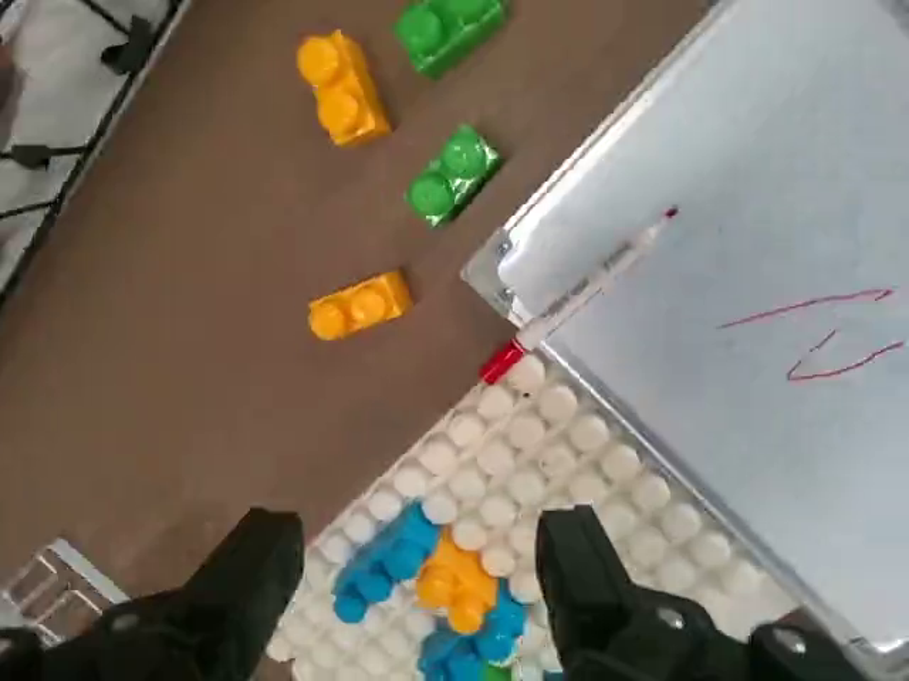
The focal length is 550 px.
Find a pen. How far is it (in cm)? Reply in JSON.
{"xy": [541, 327], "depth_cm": 37.8}
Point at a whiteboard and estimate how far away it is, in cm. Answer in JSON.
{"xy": [771, 128], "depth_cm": 33.0}
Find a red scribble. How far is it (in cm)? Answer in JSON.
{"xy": [875, 294], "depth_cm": 34.5}
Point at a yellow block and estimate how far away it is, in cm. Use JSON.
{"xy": [330, 60], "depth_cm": 33.3}
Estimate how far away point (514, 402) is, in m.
0.393
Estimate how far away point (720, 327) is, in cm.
36.4
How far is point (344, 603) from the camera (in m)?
0.416
